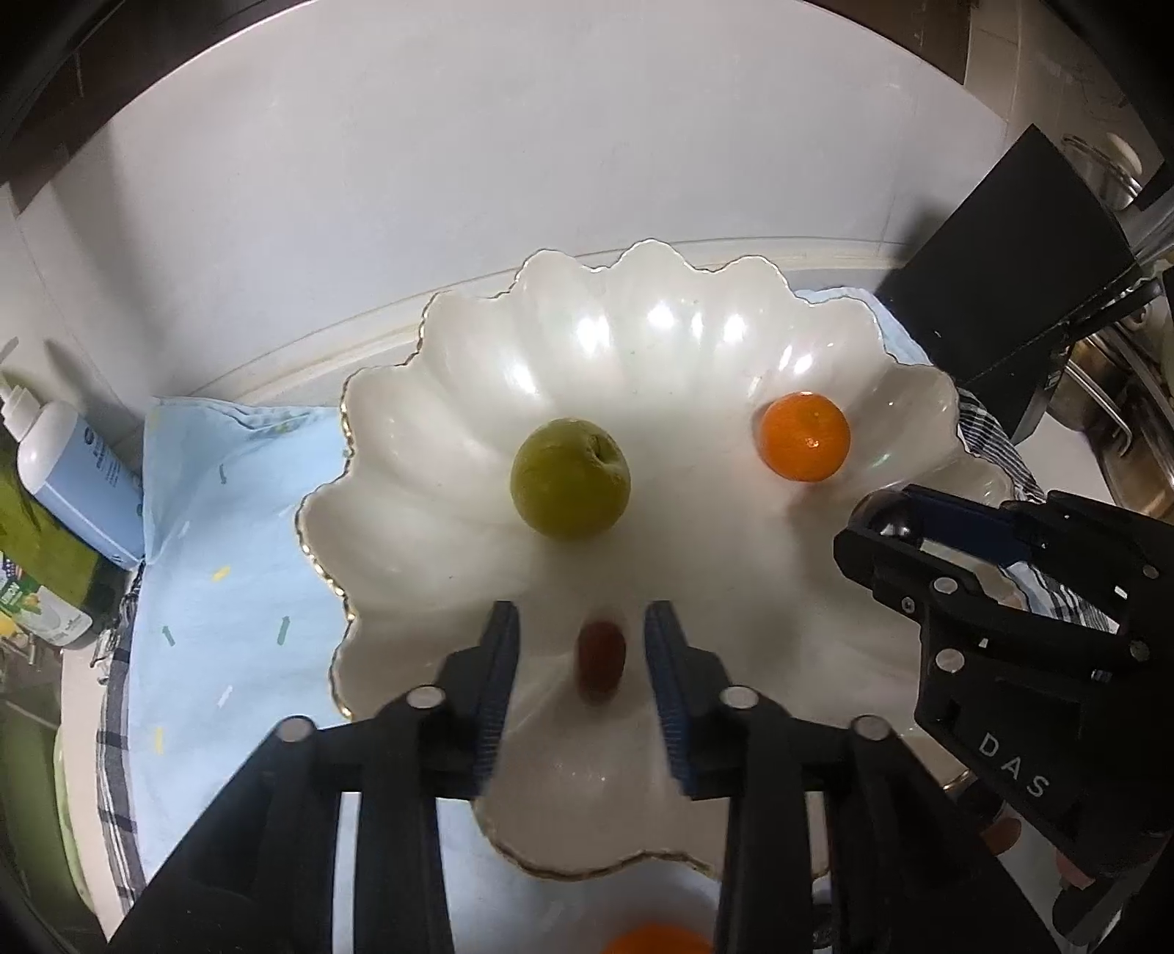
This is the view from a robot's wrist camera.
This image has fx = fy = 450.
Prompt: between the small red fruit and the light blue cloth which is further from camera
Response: the light blue cloth

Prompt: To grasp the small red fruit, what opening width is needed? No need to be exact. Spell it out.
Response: two centimetres

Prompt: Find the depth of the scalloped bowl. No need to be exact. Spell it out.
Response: nineteen centimetres

